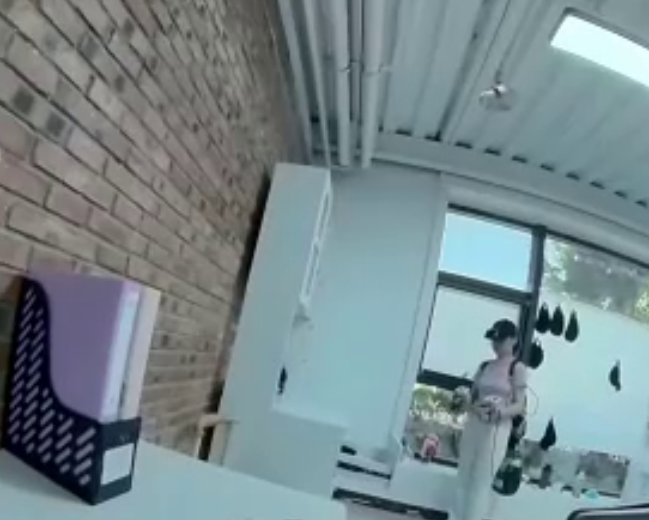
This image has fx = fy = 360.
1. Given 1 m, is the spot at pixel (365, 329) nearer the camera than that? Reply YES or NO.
NO
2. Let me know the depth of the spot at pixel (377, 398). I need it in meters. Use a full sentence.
From the look of it, the spot at pixel (377, 398) is 2.49 m from the camera.
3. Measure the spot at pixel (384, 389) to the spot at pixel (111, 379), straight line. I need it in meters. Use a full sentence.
Measured point to point, the spot at pixel (384, 389) and the spot at pixel (111, 379) are 2.35 m apart.
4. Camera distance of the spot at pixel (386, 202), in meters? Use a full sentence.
The spot at pixel (386, 202) sits 2.94 m from the camera.
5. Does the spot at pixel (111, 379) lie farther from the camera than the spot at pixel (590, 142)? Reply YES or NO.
NO
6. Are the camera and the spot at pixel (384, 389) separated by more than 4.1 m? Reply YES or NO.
NO
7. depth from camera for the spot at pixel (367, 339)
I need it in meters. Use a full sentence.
Along the camera's viewing axis, the spot at pixel (367, 339) is 2.61 m out.
